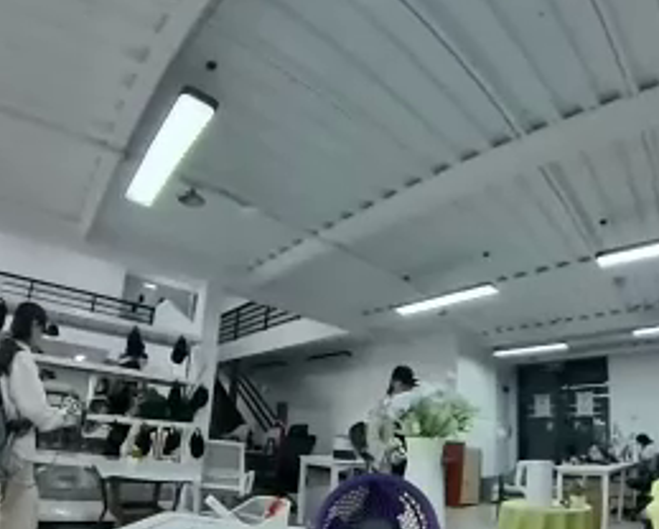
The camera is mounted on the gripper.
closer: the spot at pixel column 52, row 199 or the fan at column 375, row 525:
The fan at column 375, row 525.
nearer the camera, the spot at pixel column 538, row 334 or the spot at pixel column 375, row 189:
The spot at pixel column 375, row 189.
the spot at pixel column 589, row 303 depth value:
446 centimetres.
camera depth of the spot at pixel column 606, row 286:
394 centimetres.
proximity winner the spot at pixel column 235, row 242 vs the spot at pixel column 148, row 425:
The spot at pixel column 148, row 425.
